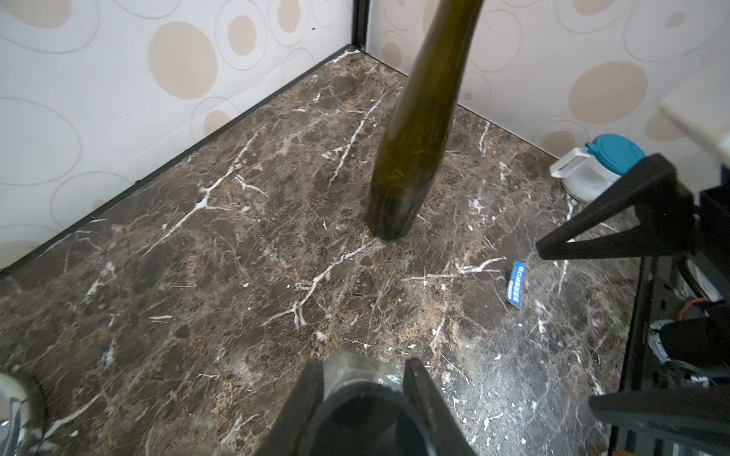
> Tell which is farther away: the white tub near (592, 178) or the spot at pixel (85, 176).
The white tub near (592, 178) is farther.
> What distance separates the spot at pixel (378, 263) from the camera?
Around 37.8 cm.
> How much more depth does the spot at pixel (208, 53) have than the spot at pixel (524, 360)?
9.0 cm more distance.
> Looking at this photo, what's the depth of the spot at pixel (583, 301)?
Depth: 37.9 cm.
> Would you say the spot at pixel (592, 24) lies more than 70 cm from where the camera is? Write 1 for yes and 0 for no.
0
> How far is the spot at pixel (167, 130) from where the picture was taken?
43.2 cm, roughly.
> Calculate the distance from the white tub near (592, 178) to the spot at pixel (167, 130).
The distance is about 72.4 cm.
